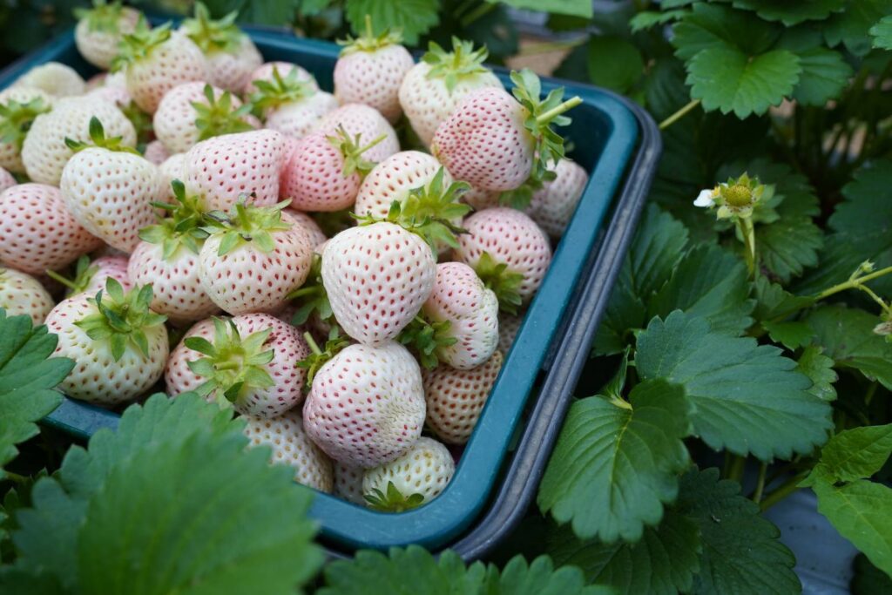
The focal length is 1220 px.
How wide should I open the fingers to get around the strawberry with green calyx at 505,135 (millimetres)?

roughly 35 mm

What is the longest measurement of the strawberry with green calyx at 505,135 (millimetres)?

About 52 mm.

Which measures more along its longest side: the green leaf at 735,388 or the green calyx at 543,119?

the green leaf

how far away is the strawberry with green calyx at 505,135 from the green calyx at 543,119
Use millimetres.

I get 14 mm.

